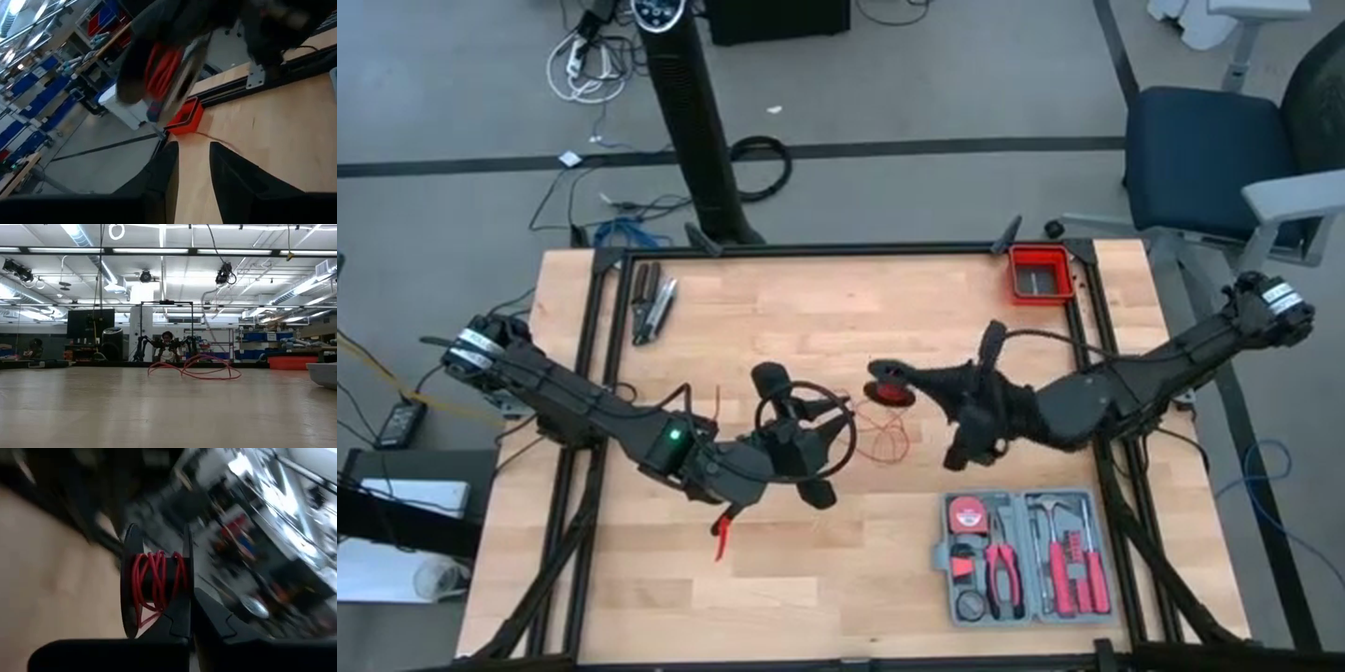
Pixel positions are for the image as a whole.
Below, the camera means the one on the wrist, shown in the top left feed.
(1) Which way should you move, and how far in each direction, so you point directly at the spool at x=164, y=62? Reply in plain English.
Solution: 0.019 metres left and 0.042 metres up in the end effector's frame.
(2) Camera-to-spool at x=164, y=62 range? Reply in plain English.
Solution: The camera is 0.132 metres from the spool at x=164, y=62.
